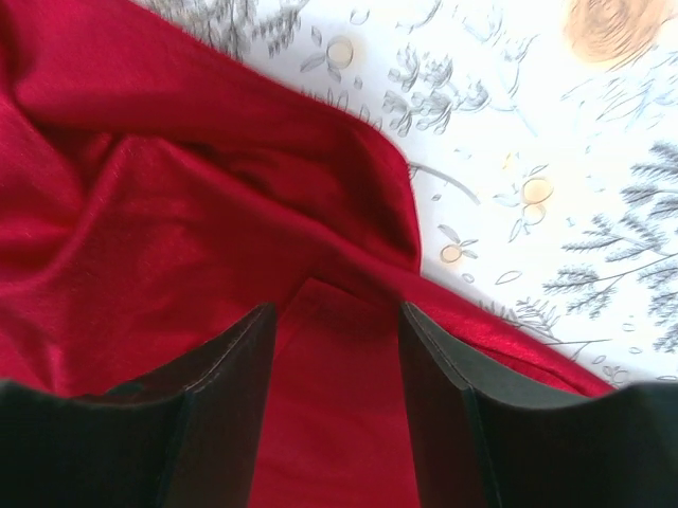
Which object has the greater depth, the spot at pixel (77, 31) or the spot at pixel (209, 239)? The spot at pixel (209, 239)
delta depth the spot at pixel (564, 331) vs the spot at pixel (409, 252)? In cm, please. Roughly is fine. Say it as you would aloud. Three centimetres
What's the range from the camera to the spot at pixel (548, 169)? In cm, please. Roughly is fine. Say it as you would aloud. Sixteen centimetres
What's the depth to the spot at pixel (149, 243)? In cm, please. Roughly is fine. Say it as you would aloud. Sixteen centimetres
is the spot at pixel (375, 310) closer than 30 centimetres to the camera Yes
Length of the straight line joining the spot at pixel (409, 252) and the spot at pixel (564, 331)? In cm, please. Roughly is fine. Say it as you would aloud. Nine centimetres
